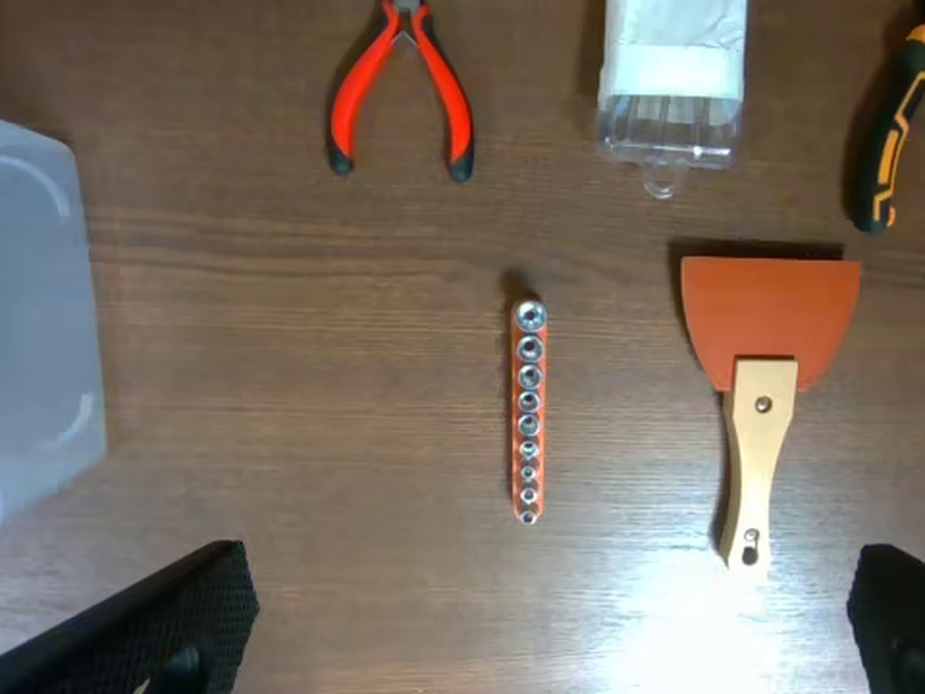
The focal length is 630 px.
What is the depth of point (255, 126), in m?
0.309
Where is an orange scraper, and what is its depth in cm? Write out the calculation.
Location: (767, 307)
Opposite edges: (760, 583), (770, 261)
Size in pixels = √((770 − 760)² + (583 − 261)²) = 322 px
True size ≈ 18.3 cm
Distance = focal length × true size / size in pixels = 630 × 18.3 / 322 = 35.8 cm
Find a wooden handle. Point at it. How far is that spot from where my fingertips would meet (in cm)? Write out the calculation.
Where the fingertips would meet: pixel (544, 574), depth ≈ 9.5 cm
Wooden handle: pixel (764, 392), depth ≈ 33.6 cm
Forward = object depth − fingertip depth = 33.6 − 9.5 = 24.1 cm
Right of the fingertips ≈ 11.7 cm
Down from the fingertips ≈ -0.9 cm
Straight-line distance = √(forward² + right² + down²) = √(24.1² + 11.7² + (-0.9)²) = 26.8 cm
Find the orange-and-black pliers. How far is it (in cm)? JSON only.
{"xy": [417, 29], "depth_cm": 29.7}
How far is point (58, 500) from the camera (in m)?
0.330
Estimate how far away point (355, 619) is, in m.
0.354
